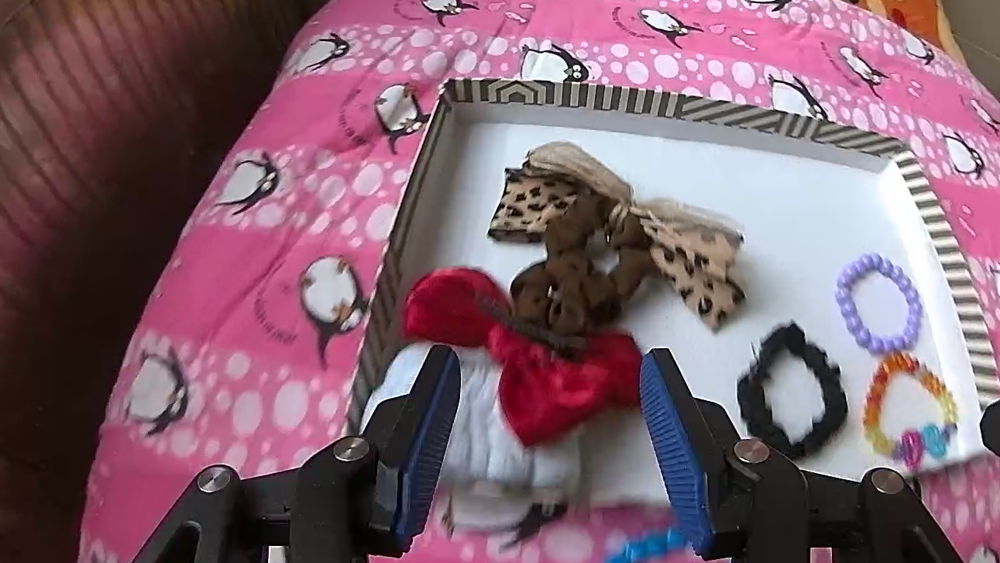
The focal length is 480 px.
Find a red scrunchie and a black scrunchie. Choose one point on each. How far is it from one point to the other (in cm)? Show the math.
Red scrunchie: at (547, 392), depth ≈ 16.9 cm
Black scrunchie: at (788, 336), depth ≈ 21.2 cm
Difference in the image plane ≈ 11.9 cm
Depth difference = 21.2 − 16.9 = 4.3 cm
Distance = √(difference in the image plane² + depth difference²) = √(11.9² + 4.3²) = 12.7 cm
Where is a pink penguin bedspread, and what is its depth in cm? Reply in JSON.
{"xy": [245, 343], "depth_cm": 20.7}
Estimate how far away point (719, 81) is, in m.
0.328
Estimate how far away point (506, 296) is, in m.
0.216
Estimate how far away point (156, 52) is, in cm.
29.2
